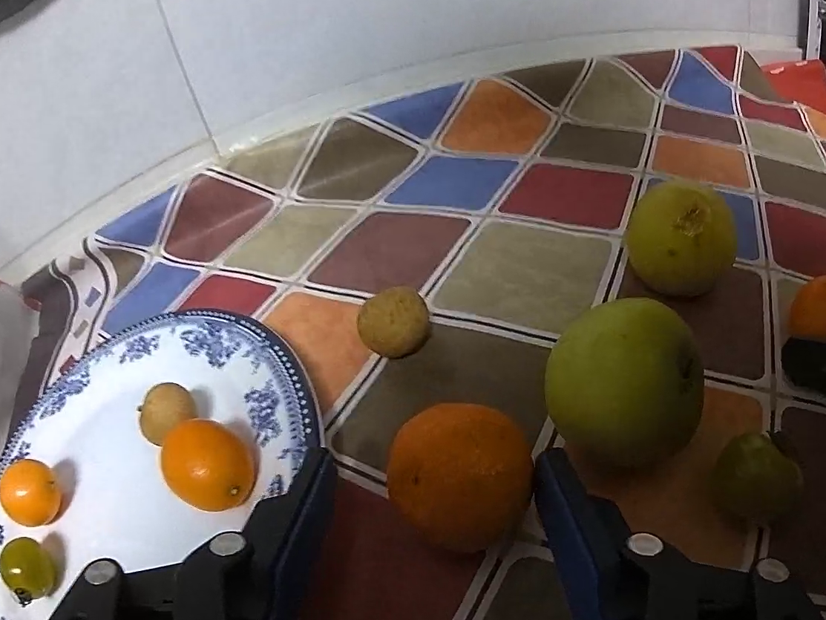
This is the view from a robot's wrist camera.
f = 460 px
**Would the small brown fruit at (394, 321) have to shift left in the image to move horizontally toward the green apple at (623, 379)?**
no

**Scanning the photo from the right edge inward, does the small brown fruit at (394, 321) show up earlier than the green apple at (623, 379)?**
no

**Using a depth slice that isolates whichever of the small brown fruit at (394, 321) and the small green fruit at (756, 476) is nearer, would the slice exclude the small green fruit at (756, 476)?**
no

